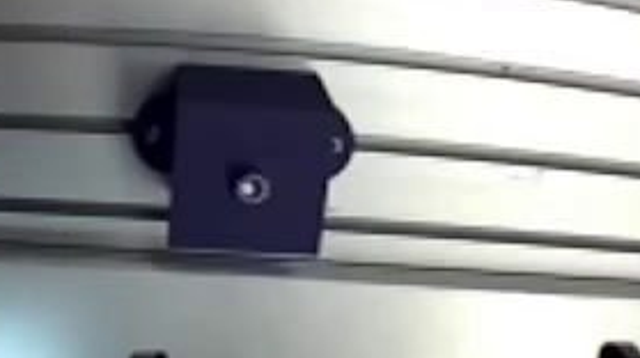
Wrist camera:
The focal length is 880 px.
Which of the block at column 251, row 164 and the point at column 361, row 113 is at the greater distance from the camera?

point at column 361, row 113

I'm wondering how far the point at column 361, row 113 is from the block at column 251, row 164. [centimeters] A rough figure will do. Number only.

9

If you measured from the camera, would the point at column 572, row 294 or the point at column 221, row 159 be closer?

point at column 221, row 159

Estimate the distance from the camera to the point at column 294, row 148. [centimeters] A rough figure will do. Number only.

41

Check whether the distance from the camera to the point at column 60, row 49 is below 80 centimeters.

yep

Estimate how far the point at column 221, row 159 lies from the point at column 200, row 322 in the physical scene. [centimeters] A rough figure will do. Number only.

14

